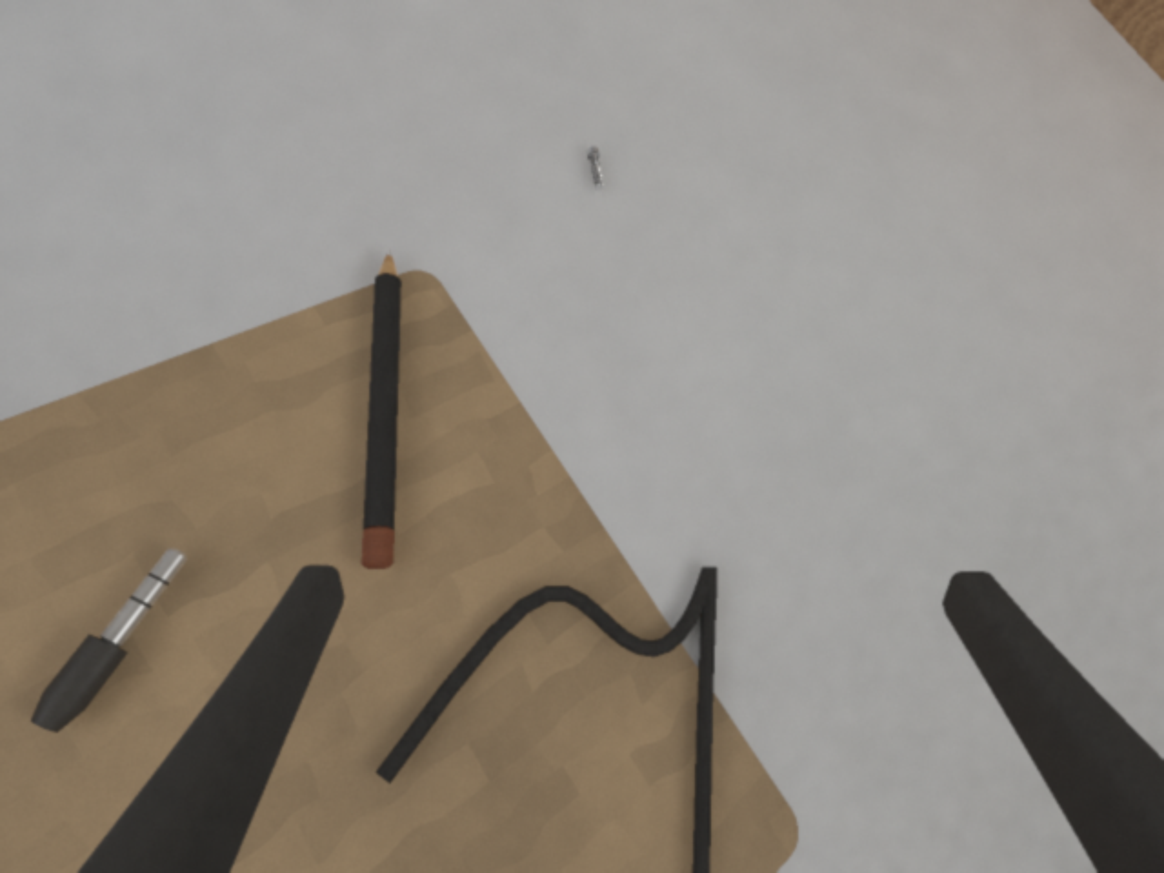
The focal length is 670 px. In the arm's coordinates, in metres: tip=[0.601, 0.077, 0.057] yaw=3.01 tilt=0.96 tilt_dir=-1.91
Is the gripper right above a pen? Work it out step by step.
Pen: at (382, 421)
Where the gripper would land, going straight down: (514, 651)
Gap right in the image ≈ -0.052 m
Gap up in the image ≈ 0.074 m
Image right, in the arm's axes = (cos(yaw), sin(yaw)) = (cos(3.01), sin(3.01)) = (-0.991, 0.131)
Image up, in the arm's axes = (-sin(yaw), cos(yaw)) = (-0.131, -0.991)
Move = gap right × image right + gap up × image up = -0.052 × (-0.991, 0.131) + 0.074 × (-0.131, -0.991) = (0.042, -0.080) m
Target = tip + move = (0.601, 0.077) + (0.042, -0.080) = (0.643, -0.003) m
Length of the move = √(0.042² + (-0.080)²) = 0.090 m
Lined up (within 0.02 m)? 0.090 ≥ 0.02, so no
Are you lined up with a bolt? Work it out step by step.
Bolt: at (595, 166)
Where the gripper would land, going straight down: (514, 651)
Gap right in the image ≈ 0.027 m
Gap up in the image ≈ 0.220 m
Image right, in the arm's axes = (cos(yaw), sin(yaw)) = (cos(3.01), sin(3.01)) = (-0.991, 0.131)
Image up, in the arm's axes = (-sin(yaw), cos(yaw)) = (-0.131, -0.991)
Move = gap right × image right + gap up × image up = 0.027 × (-0.991, 0.131) + 0.220 × (-0.131, -0.991) = (-0.056, -0.214) m
Target = tip + move = (0.601, 0.077) + (-0.056, -0.214) = (0.545, -0.137) m
Length of the move = √((-0.056)² + (-0.214)²) = 0.221 m
Lined up (within 0.02 m)? 0.221 ≥ 0.02, so no
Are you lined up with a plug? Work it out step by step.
Plug: at (102, 653)
Where the gripper would land, going straight down: (514, 651)
Gap right in the image ≈ -0.117 m
Gap up in the image ≈ -0.006 m
Image right, in the arm's axes = (cos(yaw), sin(yaw)) = (cos(3.01), sin(3.01)) = (-0.991, 0.131)
Image up, in the arm's axes = (-sin(yaw), cos(yaw)) = (-0.131, -0.991)
Move = gap right × image right + gap up × image up = -0.117 × (-0.991, 0.131) + (-0.006) × (-0.131, -0.991) = (0.117, -0.009) m
Target = tip + move = (0.601, 0.077) + (0.117, -0.009) = (0.718, 0.068) m
Length of the move = √(0.117² + (-0.009)²) = 0.117 m
Lined up (within 0.02 m)? 0.117 ≥ 0.02, so no
